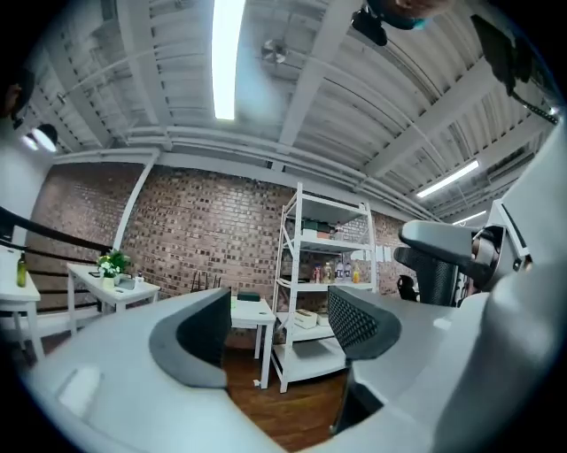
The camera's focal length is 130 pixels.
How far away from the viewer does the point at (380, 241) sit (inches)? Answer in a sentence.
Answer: The point at (380, 241) appears at a camera distance of 91.7 inches.
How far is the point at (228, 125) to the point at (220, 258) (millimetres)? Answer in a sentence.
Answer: In the real scene, the point at (228, 125) and the point at (220, 258) are separated by 1874 millimetres, point to point.
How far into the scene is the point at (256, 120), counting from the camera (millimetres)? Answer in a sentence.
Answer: From the viewpoint of this photo, the point at (256, 120) is 1580 millimetres away.
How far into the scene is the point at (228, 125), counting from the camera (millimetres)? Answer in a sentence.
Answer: The point at (228, 125) lies at roughly 1623 millimetres from the camera.
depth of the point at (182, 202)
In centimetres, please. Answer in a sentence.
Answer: From the lens, the point at (182, 202) is about 153.8 centimetres away.
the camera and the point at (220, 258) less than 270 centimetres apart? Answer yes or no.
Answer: Yes.
